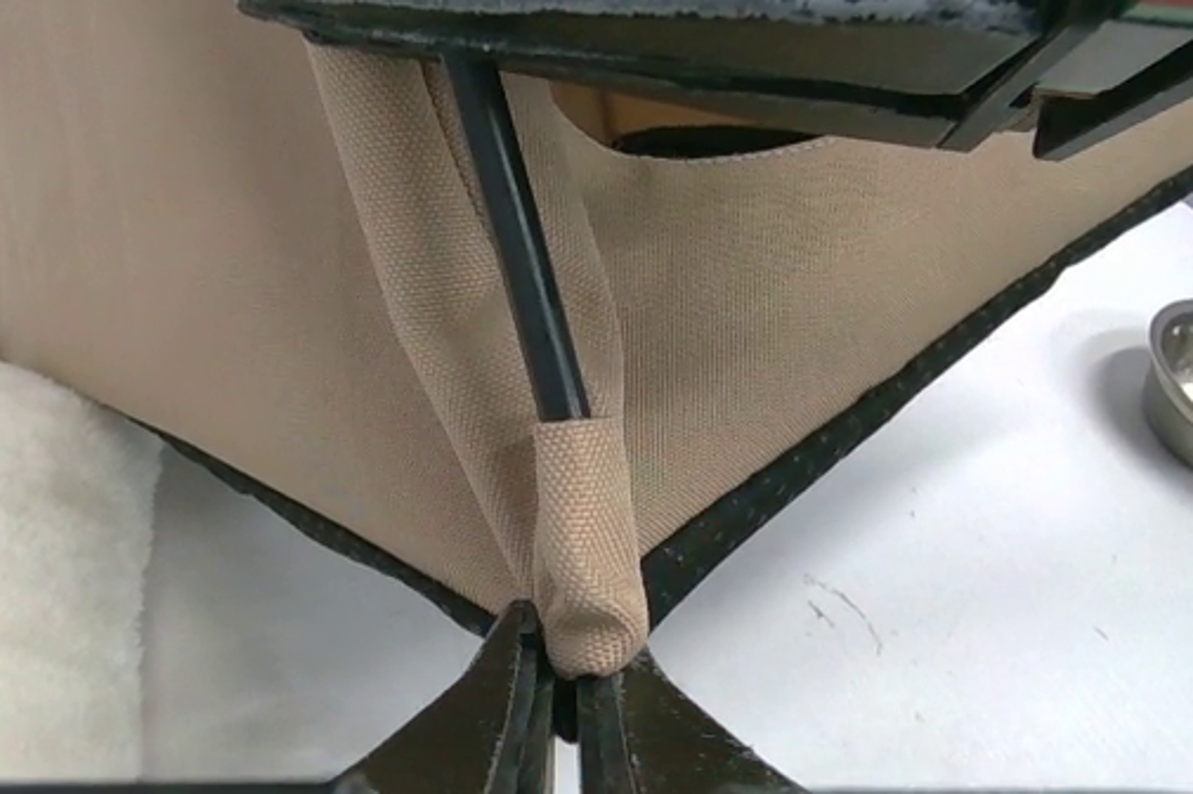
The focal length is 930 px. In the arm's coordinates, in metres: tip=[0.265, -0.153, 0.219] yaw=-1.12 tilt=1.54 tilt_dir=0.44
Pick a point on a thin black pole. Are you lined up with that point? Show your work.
Thin black pole: at (530, 277)
Spot straight below the gripper: (554, 636)
Error right in the image ≈ -0.013 m
Error up in the image ≈ 0.013 m
Image right, in the arm's axes = (cos(yaw), sin(yaw)) = (cos(-1.12), sin(-1.12)) = (0.436, -0.900)
Image up, in the arm's axes = (-sin(yaw), cos(yaw)) = (0.900, 0.436)
Move = error right × image right + error up × image up = -0.013 × (0.436, -0.900) + 0.013 × (0.900, 0.436) = (0.006, 0.017) m
Goal = tip + move = (0.265, -0.153) + (0.006, 0.017) = (0.271, -0.136) m
Distance to move = √(0.006² + 0.017²) = 0.018 m
Lined up (within 0.02 m)? 0.018 < 0.02, so yes
